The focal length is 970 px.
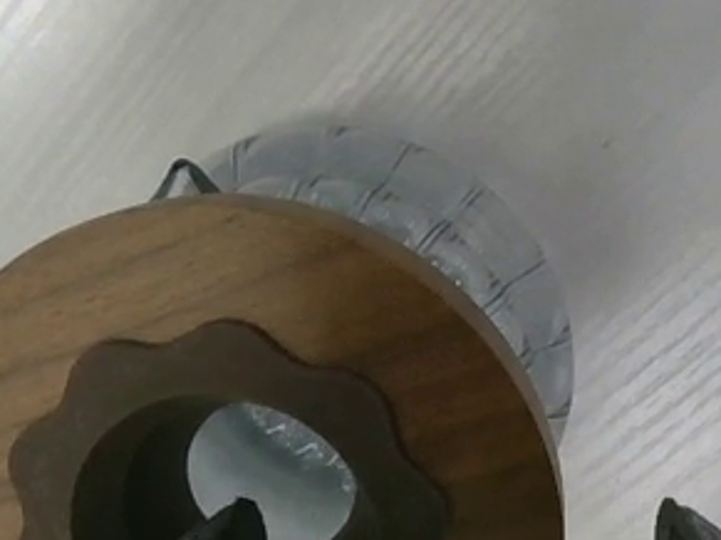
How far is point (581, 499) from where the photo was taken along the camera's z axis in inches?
9.57

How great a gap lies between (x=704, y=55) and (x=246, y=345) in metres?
0.135

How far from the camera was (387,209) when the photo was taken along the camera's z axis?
23.0cm

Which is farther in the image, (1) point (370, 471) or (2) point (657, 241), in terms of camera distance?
(2) point (657, 241)

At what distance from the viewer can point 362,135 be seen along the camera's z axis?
0.232 meters

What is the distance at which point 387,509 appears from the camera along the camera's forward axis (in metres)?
0.136

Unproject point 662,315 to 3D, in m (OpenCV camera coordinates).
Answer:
(0.073, 0.011, 0.229)

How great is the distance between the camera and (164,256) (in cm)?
13.6

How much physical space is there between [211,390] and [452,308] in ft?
0.117

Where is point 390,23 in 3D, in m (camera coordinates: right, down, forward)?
(0.007, -0.055, 0.228)

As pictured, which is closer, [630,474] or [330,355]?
[330,355]

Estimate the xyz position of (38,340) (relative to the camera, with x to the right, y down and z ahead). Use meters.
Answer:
(-0.045, 0.010, 0.141)

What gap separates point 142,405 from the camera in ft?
0.457

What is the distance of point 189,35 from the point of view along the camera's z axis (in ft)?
0.782

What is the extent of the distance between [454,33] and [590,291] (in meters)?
0.067

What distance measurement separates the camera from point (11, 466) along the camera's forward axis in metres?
0.145

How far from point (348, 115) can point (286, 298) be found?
0.109m

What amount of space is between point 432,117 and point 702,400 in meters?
0.095

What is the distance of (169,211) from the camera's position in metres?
0.135

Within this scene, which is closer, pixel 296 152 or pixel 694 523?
pixel 694 523
